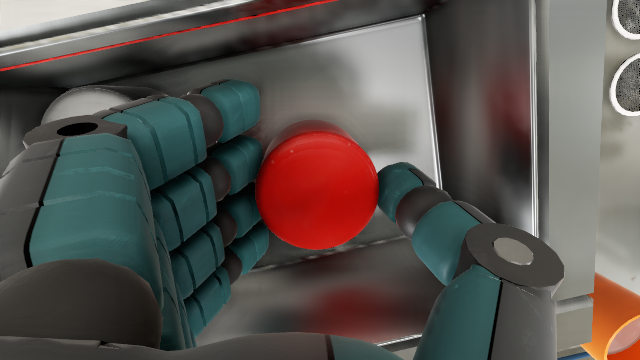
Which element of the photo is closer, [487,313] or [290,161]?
[487,313]

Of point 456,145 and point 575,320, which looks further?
point 456,145

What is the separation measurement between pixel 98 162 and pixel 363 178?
111 millimetres

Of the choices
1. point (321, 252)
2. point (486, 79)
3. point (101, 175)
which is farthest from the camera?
point (321, 252)

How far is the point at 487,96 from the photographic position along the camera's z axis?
0.159 meters

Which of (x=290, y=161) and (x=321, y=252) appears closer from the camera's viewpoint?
(x=290, y=161)

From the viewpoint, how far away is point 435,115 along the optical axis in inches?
8.81

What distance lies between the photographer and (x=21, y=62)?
124 mm

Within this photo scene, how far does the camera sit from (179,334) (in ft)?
0.251

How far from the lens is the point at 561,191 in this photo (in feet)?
0.465

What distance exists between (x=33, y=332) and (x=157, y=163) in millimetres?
70

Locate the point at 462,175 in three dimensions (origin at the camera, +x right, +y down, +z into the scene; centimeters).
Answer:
(9.3, -0.3, 20.4)

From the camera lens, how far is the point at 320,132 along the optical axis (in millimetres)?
149

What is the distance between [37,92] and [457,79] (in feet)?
0.800

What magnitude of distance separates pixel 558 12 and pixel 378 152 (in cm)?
12.8

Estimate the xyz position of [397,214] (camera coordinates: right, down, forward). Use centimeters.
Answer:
(3.7, 1.7, 15.0)

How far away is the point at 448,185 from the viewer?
229 millimetres

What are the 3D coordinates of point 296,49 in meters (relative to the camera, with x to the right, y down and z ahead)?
(-0.016, -0.087, 0.207)

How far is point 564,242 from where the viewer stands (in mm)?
149

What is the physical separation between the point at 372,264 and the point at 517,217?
0.329 ft

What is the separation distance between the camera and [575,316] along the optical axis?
161mm

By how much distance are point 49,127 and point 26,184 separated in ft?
0.122

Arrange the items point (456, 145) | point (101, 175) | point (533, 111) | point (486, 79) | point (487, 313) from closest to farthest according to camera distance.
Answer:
point (101, 175)
point (487, 313)
point (533, 111)
point (486, 79)
point (456, 145)
